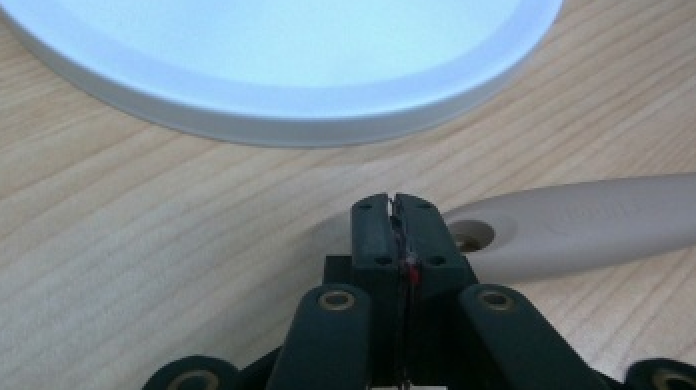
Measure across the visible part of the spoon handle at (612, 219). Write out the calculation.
True span ≈ 2.1 cm
Endpoints: (606, 181), (620, 262)
Span in pixels = √((620 - 606)² + (262 - 181)²) = 82 px
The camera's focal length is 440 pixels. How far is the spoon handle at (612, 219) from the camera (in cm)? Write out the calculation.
Depth = focal length · true span / span in pixels = 440 · 2.1 / 82 = 11.3 cm
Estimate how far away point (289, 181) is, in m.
0.119
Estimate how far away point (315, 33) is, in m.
0.130
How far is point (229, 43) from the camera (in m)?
0.123
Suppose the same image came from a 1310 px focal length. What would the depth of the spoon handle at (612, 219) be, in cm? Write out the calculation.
Depth = focal length · true span / span in pixels = 1310 · 2.1 / 82 = 33.5 cm
